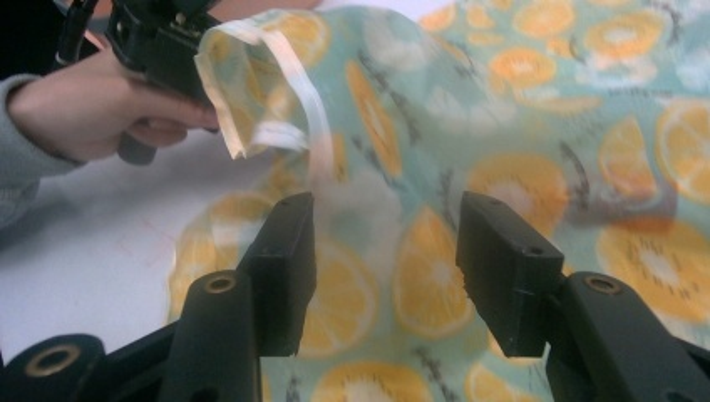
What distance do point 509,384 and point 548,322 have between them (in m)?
0.105

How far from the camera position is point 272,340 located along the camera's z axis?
0.075 m

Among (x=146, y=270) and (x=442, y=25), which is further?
(x=442, y=25)

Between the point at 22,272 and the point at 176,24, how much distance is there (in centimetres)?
21.9

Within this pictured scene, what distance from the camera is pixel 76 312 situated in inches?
9.08

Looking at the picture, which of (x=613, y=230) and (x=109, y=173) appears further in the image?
(x=109, y=173)

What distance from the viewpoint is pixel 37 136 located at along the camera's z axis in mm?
216

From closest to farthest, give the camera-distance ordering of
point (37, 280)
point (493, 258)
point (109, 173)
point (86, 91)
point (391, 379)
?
point (493, 258) < point (391, 379) < point (86, 91) < point (37, 280) < point (109, 173)

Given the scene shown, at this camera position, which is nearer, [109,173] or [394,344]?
[394,344]

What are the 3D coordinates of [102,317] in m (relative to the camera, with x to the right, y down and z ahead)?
(-0.156, 0.073, 0.224)

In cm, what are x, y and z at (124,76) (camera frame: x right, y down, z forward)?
(-12.8, -6.9, 20.1)

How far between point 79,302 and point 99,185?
11.2 cm

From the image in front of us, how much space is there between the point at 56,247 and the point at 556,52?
41.1 cm

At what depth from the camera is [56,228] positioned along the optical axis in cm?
28.3

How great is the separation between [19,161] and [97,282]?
0.088 meters

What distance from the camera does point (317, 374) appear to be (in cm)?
17.1

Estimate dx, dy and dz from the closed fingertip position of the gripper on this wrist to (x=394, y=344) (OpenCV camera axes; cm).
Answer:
(1.0, 6.1, 5.9)

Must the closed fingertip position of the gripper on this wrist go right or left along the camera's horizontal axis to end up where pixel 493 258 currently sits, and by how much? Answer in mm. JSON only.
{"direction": "right", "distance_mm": 22}

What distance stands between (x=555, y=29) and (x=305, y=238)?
0.313m

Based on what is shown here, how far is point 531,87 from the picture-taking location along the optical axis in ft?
0.866

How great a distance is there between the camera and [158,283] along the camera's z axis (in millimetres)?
232

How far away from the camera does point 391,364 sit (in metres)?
0.169

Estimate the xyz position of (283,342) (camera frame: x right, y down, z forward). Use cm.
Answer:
(-1.5, 2.9, 7.5)

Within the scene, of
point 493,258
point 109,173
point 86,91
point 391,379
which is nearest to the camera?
point 493,258

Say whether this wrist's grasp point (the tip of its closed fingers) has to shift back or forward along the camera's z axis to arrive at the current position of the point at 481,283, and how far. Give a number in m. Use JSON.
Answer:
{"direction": "back", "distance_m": 0.024}

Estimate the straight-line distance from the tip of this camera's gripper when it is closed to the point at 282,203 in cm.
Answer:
3.2

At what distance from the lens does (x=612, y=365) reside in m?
0.050
